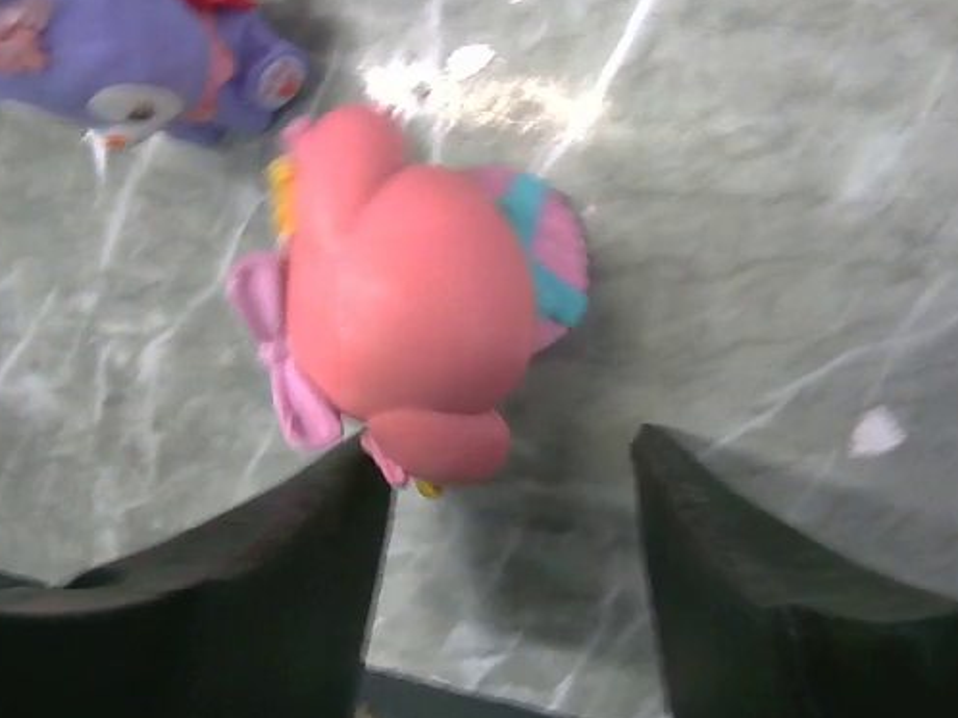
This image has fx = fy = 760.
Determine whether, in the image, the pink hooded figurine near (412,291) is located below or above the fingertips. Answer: Above
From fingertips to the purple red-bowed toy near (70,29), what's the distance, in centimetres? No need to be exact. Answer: About 10 centimetres
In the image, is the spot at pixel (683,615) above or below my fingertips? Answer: Below
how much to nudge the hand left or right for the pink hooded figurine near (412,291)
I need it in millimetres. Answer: 12 millimetres left
